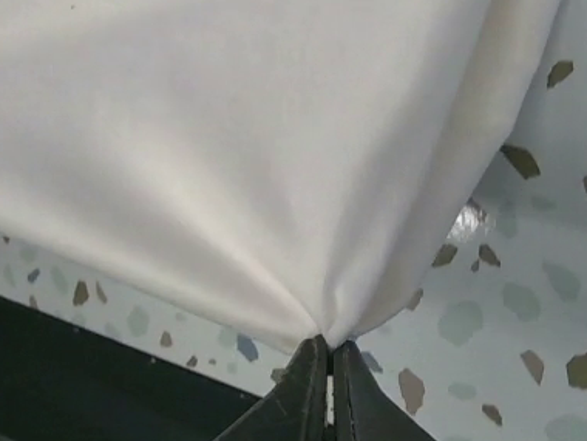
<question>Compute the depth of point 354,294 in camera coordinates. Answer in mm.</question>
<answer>155</answer>
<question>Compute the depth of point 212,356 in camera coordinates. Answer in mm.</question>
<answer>320</answer>
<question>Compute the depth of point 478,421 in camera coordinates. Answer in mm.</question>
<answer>239</answer>
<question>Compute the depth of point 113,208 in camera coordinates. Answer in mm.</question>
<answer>233</answer>
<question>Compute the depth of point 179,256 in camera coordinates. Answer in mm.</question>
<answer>215</answer>
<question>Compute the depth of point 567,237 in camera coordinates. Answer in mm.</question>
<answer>207</answer>
